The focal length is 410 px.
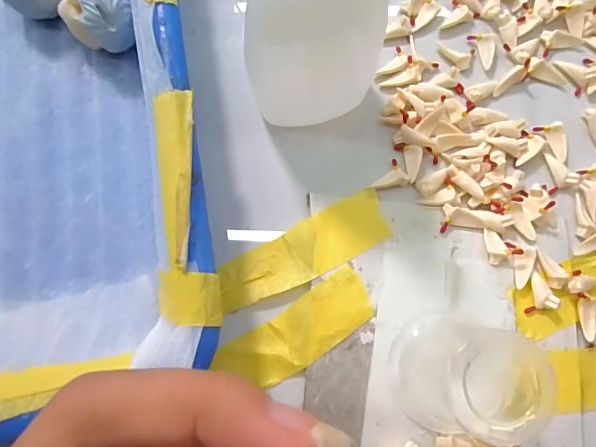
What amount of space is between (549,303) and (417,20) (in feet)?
0.398

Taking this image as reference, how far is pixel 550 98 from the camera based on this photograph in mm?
169

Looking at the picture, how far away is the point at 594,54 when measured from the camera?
0.172 metres

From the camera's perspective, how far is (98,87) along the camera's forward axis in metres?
0.158

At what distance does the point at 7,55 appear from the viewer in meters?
0.159

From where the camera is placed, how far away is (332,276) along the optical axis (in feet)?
0.467

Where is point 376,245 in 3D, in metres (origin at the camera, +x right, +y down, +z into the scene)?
(0.028, 0.008, 0.147)

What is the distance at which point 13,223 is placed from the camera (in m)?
0.142

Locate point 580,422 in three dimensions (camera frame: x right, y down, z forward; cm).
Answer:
(9.3, 6.6, 13.7)

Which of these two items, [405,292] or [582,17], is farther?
[582,17]

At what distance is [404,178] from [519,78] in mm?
65

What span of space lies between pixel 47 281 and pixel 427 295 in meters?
0.132

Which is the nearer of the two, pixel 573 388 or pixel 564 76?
pixel 573 388

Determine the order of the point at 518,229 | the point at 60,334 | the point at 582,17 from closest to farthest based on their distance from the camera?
1. the point at 60,334
2. the point at 518,229
3. the point at 582,17

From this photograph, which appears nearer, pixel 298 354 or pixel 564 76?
pixel 298 354

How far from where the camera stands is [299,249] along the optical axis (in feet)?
0.479

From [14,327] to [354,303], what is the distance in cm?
11.5

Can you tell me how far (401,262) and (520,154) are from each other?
64mm

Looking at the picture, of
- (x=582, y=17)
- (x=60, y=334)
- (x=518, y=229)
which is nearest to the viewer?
(x=60, y=334)

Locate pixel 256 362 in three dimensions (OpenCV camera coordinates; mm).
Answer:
(-15, 48, 138)

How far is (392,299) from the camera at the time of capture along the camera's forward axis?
140mm

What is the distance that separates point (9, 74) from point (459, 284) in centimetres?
18.8

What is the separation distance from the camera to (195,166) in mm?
124
